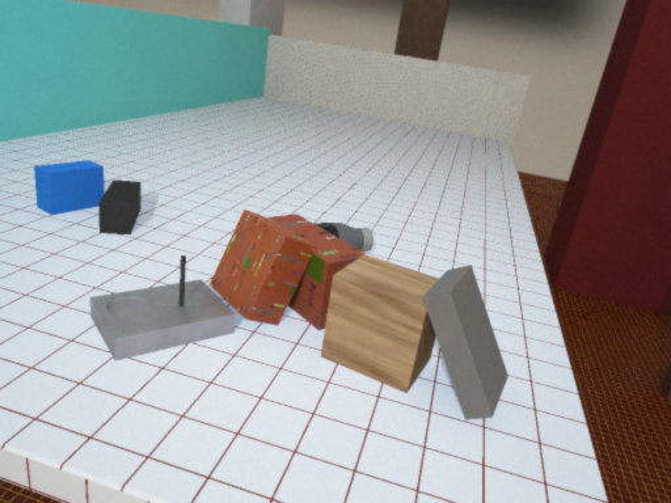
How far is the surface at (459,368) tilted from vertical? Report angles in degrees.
0
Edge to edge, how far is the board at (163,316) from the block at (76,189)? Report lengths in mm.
256
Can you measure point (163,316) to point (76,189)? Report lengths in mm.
320
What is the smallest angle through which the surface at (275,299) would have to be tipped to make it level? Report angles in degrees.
90
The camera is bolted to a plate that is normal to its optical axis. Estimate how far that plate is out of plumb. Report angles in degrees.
22
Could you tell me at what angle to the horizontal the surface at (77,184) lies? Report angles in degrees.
90
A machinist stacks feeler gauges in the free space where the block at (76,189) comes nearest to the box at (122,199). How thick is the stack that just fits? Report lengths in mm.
13
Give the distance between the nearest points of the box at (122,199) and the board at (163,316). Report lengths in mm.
170
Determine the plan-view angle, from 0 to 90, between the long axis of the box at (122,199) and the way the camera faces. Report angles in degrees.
15
